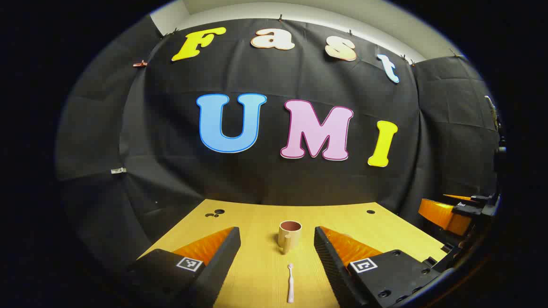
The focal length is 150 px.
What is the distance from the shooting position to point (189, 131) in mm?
638

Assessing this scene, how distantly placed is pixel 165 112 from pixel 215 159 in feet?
1.311

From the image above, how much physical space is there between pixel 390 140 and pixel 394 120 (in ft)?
0.467

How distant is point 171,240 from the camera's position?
1.174ft

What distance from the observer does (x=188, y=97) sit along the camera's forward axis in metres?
0.599

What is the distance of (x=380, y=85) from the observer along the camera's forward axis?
619mm

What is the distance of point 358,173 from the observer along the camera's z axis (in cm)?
74.9

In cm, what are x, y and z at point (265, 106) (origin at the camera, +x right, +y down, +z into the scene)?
(-4.0, -24.3, 64.6)

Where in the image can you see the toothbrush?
[290, 283]

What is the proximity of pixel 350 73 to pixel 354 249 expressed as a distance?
84.1cm

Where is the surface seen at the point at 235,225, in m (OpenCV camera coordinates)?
(-0.164, 0.335, 0.554)

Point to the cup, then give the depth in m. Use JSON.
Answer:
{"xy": [289, 235], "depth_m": 0.390}

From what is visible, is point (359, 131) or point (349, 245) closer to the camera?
point (349, 245)

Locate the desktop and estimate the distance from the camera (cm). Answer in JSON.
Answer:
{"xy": [256, 224], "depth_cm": 57.6}

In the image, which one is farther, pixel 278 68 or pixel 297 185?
pixel 297 185

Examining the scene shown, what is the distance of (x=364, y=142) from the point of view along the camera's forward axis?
0.703 meters

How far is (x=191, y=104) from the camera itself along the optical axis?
608 millimetres

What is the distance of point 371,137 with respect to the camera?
69.7 centimetres

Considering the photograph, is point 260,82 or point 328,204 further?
point 328,204

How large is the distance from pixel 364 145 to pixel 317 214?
48.8 cm
